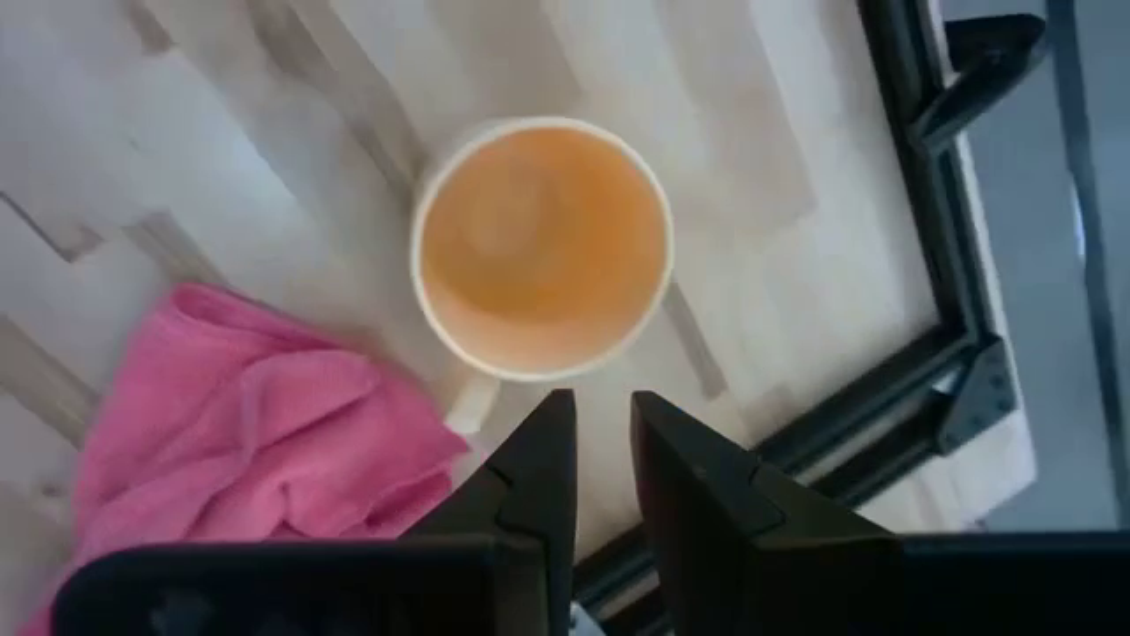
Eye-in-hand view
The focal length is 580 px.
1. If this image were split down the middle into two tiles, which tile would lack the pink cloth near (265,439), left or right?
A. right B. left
A. right
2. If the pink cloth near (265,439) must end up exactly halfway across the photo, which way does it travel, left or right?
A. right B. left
A. right
